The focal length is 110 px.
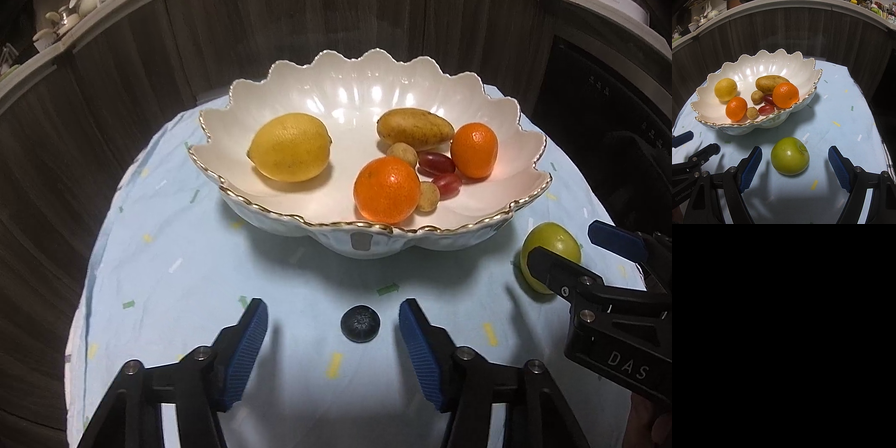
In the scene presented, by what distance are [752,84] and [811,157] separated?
0.763ft

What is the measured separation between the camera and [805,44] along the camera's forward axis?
50.2cm

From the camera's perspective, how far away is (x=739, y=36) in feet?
1.646

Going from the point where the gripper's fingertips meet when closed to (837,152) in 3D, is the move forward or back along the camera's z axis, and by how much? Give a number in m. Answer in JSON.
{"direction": "back", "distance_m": 0.037}

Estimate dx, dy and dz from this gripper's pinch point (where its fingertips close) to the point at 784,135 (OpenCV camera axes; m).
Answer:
(-0.014, -0.007, 0.045)

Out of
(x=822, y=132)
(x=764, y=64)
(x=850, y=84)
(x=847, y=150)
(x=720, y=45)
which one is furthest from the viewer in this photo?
(x=720, y=45)

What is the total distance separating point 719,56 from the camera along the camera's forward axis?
2.014 feet

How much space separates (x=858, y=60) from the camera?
470 mm

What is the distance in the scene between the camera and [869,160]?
0.378ft

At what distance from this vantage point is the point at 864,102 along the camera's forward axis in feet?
0.636

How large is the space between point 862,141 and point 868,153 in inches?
0.93

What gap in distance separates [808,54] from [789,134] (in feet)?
1.776

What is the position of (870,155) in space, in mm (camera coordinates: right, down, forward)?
(140, 70, 120)

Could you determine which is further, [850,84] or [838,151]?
[850,84]

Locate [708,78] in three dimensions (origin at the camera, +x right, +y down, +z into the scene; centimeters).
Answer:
(-20.7, -9.3, 22.7)

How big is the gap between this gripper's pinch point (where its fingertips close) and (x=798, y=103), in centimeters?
5.7

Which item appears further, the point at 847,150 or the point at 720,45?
the point at 720,45

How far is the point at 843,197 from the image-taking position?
0.299 ft

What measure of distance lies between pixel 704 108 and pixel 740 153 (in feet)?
0.407

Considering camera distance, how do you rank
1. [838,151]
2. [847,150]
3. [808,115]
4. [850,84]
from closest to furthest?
[838,151] → [847,150] → [808,115] → [850,84]

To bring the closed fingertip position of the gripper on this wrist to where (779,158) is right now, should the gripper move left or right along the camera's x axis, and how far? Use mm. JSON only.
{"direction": "left", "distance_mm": 20}

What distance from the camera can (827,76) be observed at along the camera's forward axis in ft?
0.938

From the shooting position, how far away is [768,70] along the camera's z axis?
0.963 ft

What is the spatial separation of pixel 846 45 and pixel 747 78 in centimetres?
54.3

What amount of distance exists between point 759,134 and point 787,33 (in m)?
0.554

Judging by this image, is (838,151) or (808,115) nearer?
(838,151)

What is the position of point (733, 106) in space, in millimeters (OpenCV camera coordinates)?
(-87, -10, 168)
